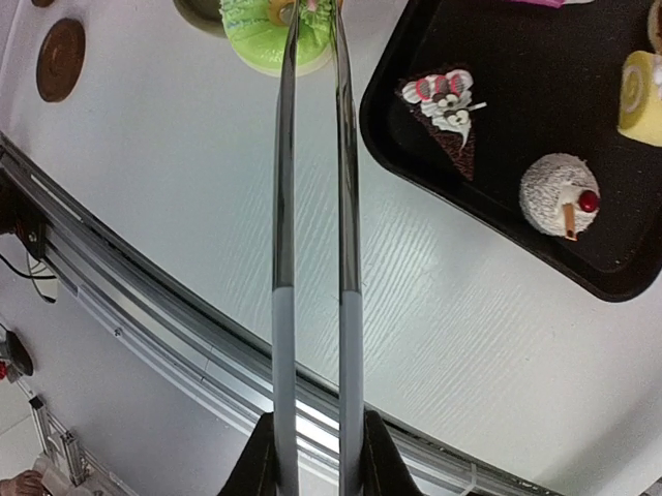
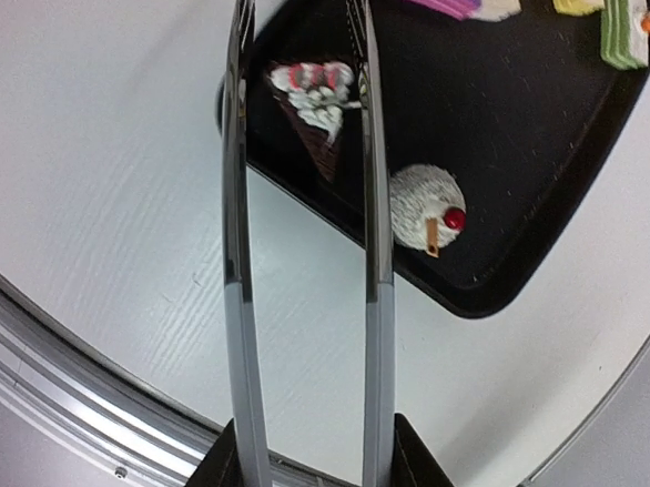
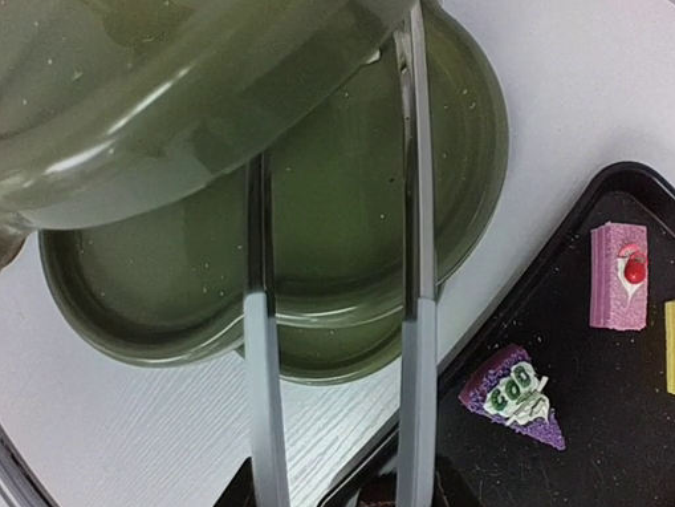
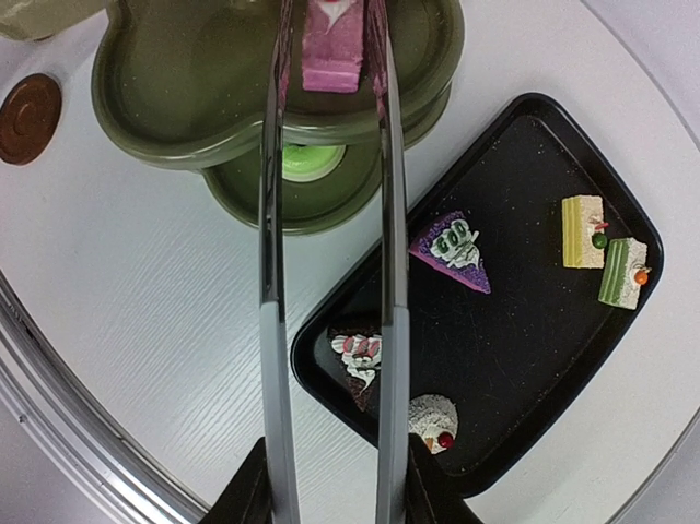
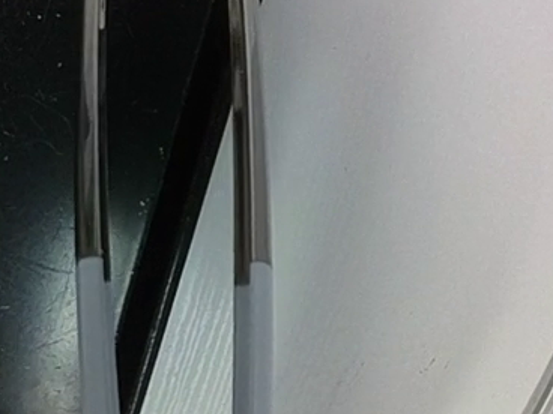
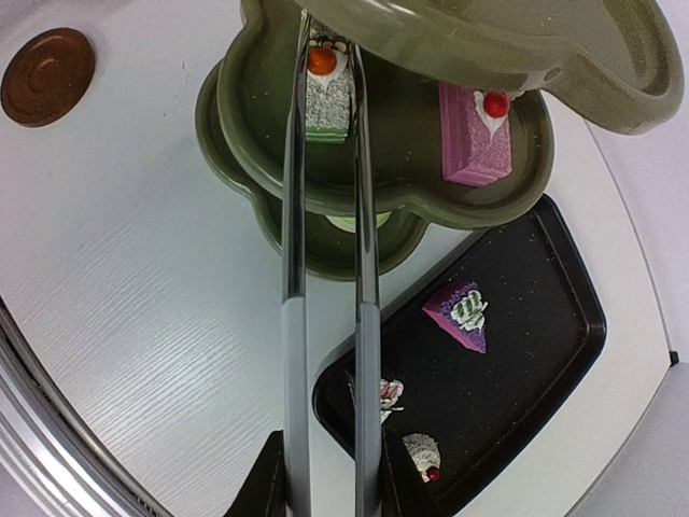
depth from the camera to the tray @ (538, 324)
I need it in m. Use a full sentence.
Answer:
Looking through the camera, the tray @ (538, 324) is about 0.389 metres away.
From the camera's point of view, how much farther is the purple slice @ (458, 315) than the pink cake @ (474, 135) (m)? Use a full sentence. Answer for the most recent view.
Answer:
Relative to the pink cake @ (474, 135), the purple slice @ (458, 315) is further back by 0.140 metres.
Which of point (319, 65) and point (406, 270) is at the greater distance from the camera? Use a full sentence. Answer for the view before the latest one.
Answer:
Between point (406, 270) and point (319, 65), the one that lies farther from the camera is point (406, 270).
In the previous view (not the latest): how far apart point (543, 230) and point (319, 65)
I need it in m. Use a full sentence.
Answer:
The actual distance between point (543, 230) and point (319, 65) is close to 0.154 metres.
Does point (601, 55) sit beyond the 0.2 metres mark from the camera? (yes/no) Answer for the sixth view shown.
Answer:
no
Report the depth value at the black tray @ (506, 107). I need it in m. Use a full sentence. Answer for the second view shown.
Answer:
The range from the camera to the black tray @ (506, 107) is 0.237 metres.
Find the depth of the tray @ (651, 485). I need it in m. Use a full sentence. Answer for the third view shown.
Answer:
Looking through the camera, the tray @ (651, 485) is about 0.248 metres away.
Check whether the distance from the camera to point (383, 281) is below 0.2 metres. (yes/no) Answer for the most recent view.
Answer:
no
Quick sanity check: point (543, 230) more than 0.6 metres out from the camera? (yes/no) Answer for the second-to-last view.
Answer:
no
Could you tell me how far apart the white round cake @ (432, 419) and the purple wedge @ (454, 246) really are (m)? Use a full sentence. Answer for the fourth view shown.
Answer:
The actual distance between the white round cake @ (432, 419) and the purple wedge @ (454, 246) is close to 0.145 metres.
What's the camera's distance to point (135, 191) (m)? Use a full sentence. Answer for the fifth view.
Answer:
In camera coordinates, point (135, 191) has a depth of 0.204 metres.
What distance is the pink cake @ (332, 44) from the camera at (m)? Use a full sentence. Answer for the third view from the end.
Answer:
The depth of the pink cake @ (332, 44) is 0.146 metres.
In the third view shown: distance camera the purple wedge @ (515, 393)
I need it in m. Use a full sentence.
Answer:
The purple wedge @ (515, 393) lies at roughly 0.241 metres from the camera.
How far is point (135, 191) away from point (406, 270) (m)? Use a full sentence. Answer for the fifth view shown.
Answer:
The vector from point (135, 191) to point (406, 270) has a length of 0.131 metres.
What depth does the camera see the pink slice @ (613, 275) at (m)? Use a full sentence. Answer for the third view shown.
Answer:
The distance between the lens and the pink slice @ (613, 275) is 0.242 metres.
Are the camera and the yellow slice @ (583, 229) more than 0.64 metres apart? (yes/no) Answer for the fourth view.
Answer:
no
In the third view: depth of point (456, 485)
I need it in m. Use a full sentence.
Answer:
Point (456, 485) has a depth from the camera of 0.079 metres.
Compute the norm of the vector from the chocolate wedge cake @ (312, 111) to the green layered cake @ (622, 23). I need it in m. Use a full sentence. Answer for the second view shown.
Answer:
Taking depth into account, the chocolate wedge cake @ (312, 111) and the green layered cake @ (622, 23) are 0.262 metres apart.
